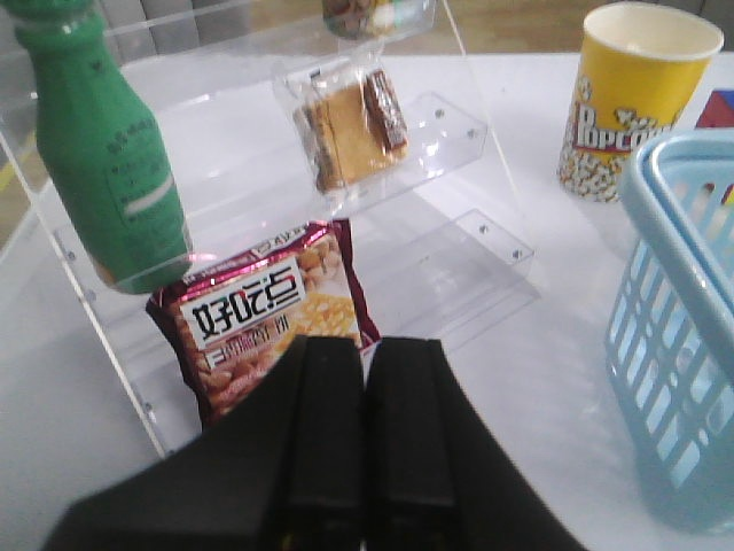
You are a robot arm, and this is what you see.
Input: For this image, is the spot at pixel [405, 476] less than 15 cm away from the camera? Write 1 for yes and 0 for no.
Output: 1
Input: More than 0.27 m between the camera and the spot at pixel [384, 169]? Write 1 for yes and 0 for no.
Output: 1
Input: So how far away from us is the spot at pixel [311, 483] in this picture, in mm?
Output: Approximately 74 mm.
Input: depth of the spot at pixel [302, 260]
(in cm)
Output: That's 38.1 cm.
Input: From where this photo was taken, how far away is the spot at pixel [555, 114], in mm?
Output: The spot at pixel [555, 114] sits about 743 mm away.
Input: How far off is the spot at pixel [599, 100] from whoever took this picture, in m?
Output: Around 0.534 m.
